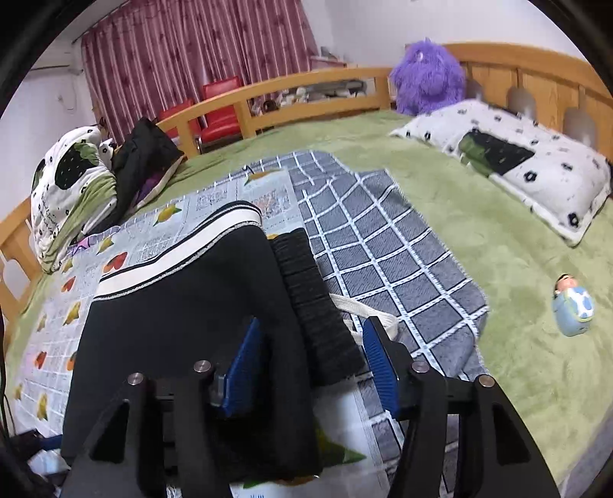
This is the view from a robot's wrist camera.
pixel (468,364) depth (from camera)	15 centimetres
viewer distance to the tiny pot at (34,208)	can't see any tiny pot
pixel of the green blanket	(498,249)
